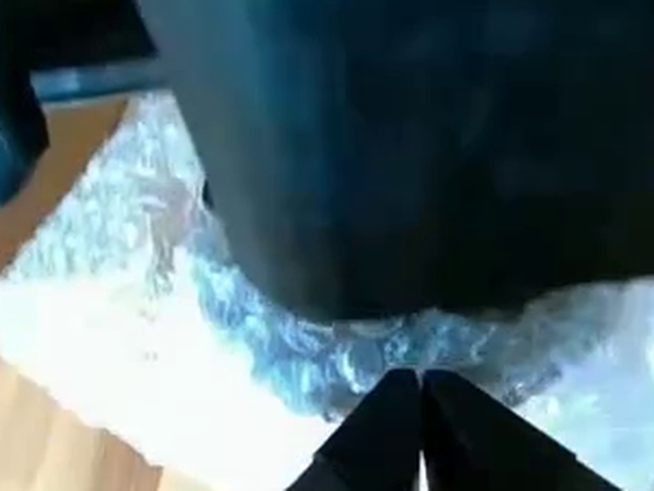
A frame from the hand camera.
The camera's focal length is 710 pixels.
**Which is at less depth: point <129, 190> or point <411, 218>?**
point <411, 218>

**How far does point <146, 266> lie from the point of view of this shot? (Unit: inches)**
4.6in

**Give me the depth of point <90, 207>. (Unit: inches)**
4.7in

